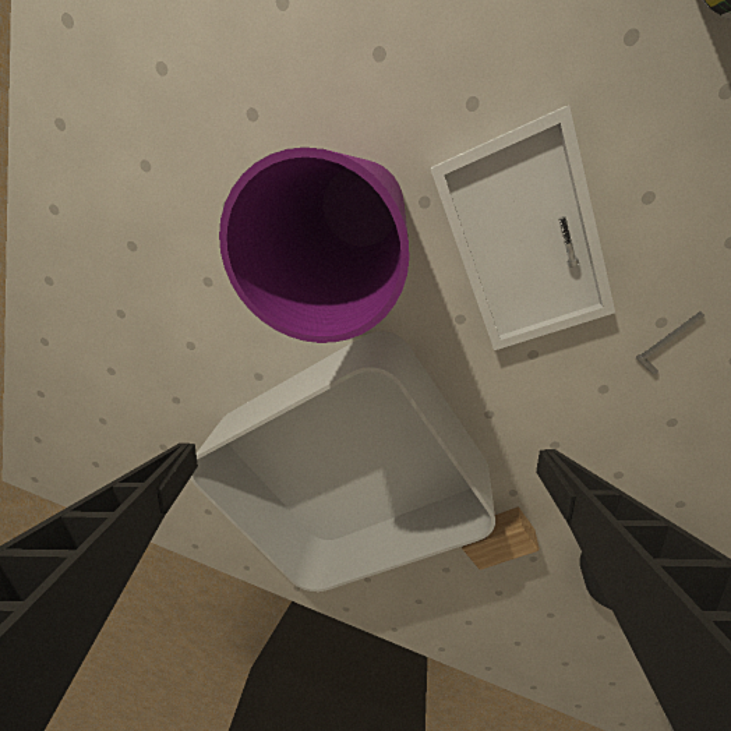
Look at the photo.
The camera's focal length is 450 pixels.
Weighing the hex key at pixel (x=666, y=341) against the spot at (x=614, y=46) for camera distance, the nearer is the spot at (x=614, y=46).
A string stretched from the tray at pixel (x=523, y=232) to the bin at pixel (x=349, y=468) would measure 215 mm.
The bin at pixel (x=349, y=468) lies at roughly 362 mm from the camera.
